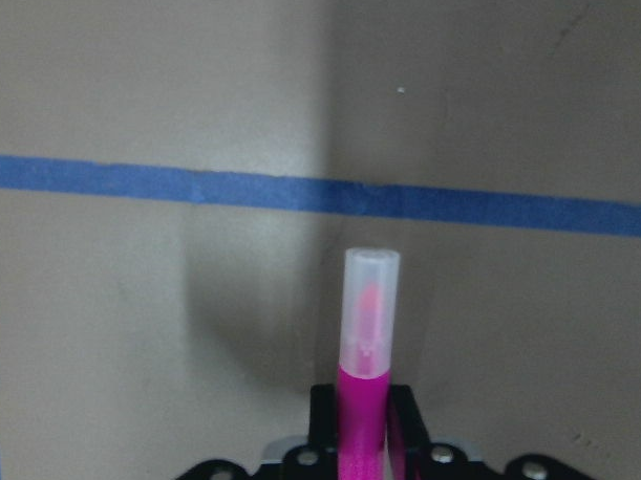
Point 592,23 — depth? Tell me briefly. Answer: The distance from the camera to point 592,23 is 5.1 in.
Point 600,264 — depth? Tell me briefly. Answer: The distance from the camera to point 600,264 is 5.7 in.
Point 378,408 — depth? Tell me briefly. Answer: The distance from the camera to point 378,408 is 5.7 in.
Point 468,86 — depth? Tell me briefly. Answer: The distance from the camera to point 468,86 is 5.3 in.
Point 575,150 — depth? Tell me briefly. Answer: The distance from the camera to point 575,150 is 5.4 in.
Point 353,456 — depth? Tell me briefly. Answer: The distance from the camera to point 353,456 is 5.7 in.
